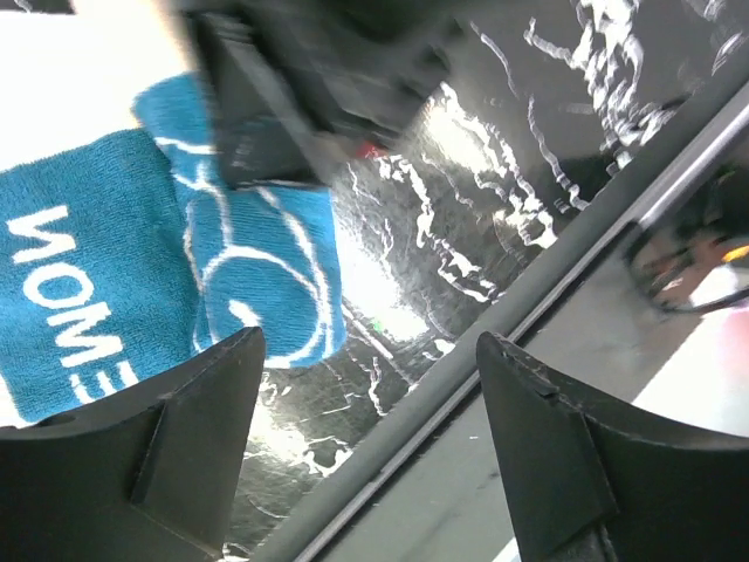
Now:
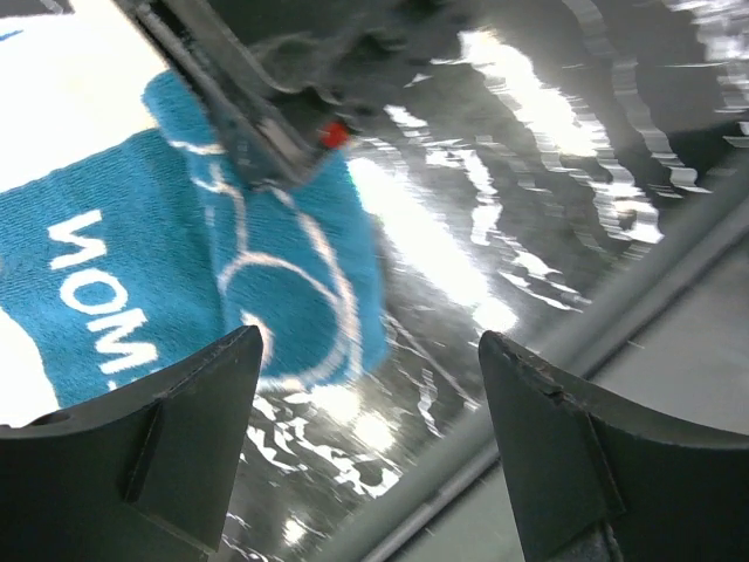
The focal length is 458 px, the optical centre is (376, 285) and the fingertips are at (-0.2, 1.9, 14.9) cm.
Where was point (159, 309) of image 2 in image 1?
[125, 302]
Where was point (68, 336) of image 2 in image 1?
[24, 331]
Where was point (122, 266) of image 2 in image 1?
[92, 260]
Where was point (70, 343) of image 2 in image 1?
[27, 338]
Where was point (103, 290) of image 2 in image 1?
[69, 284]
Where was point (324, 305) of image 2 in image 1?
[305, 294]
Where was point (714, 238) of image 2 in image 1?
[597, 244]
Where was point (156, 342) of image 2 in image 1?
[121, 334]
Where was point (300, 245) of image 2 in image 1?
[283, 240]
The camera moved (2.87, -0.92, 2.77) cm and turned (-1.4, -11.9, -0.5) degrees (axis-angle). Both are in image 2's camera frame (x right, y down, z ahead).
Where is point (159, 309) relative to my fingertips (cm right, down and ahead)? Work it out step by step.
Same point in image 1: (125, 302)
Lens distortion: small
Corrected for the turn = (125, 302) rotated by (1.4, 11.9, 0.5) degrees = (238, 288)
Disparity in x = 238 - 159 = 79 px
Pixels from centre = 238 - 376 = -138 px
Depth = (focal length * move right - pixels from centre * move ahead) / disparity = (458 * 2.87 - (-138) * 2.77) / 79 = (1314.46 - (-382.26)) / 79 = 1696.72 / 79 = 21.5 cm
Right of the camera = (x - centre x) * depth / focal length = (159 - 376) * 21.5 / 458 = -10.2 cm
Down from the camera = (y - centre y) * depth / focal length = (309 - 285) * 21.5 / 458 = 1.1 cm
From the fingertips = (right, down, depth) - fingertips = (-10.2, 1.1, 21.5) - (-0.2, 1.9, 14.9) = (-10.0, -0.8, 6.6) cm
Between the fingers? no
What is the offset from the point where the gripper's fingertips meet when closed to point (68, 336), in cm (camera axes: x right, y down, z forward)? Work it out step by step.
Same point in image 1: (24, 331)
Lens distortion: small
Corrected for the turn = (24, 331) rotated by (1.4, 11.9, 0.5) degrees = (156, 313)
Disparity in x = 156 - 68 = 88 px
Pixels from centre = 156 - 376 = -220 px
Depth = (focal length * move right - pixels from centre * move ahead) / disparity = (458 * 2.87 - (-220) * 2.77) / 88 = (1314.46 - (-609.4)) / 88 = 1923.86 / 88 = 21.9 cm
Right of the camera ~ -15.0 cm
Down from the camera ~ 2.5 cm
From the fingertips = (right, down, depth) - fingertips = (-15.0, 2.5, 21.9) - (-0.2, 1.9, 14.9) = (-14.8, 0.6, 7.0) cm
Between the fingers? no
